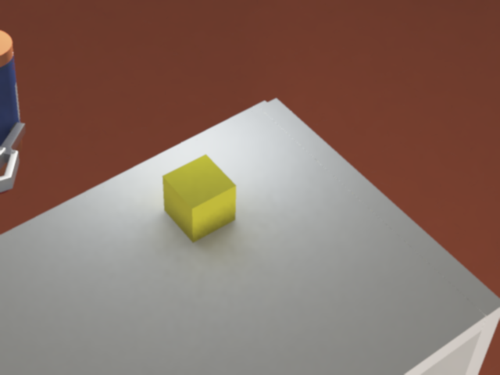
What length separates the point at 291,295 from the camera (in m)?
0.65

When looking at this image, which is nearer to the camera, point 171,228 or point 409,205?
point 171,228

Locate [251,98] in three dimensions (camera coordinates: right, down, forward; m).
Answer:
(0.005, -0.243, 2.682)

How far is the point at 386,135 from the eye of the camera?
8.533 ft

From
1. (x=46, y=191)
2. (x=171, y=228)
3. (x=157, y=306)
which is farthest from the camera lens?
(x=46, y=191)

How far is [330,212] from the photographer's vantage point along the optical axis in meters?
0.70

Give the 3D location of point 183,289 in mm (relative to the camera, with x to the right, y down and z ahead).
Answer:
(-44, 67, 653)

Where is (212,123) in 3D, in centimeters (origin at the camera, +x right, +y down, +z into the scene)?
(-10.0, -17.1, 261.3)

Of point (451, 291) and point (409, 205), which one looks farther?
point (409, 205)

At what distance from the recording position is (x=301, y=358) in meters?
0.62

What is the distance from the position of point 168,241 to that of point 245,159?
95mm

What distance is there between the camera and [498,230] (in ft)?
7.86

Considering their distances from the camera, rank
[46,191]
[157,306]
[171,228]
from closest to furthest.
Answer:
[157,306] → [171,228] → [46,191]

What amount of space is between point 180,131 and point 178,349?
1.99 meters

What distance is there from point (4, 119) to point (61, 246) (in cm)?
52.6

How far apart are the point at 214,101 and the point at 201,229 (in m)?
2.01

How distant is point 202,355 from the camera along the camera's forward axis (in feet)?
2.03

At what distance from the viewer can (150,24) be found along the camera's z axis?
9.439ft

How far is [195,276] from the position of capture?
66.0cm

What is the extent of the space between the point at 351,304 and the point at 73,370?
184 millimetres

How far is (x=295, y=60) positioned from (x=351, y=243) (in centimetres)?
214.5

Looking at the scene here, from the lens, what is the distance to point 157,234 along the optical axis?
683 mm
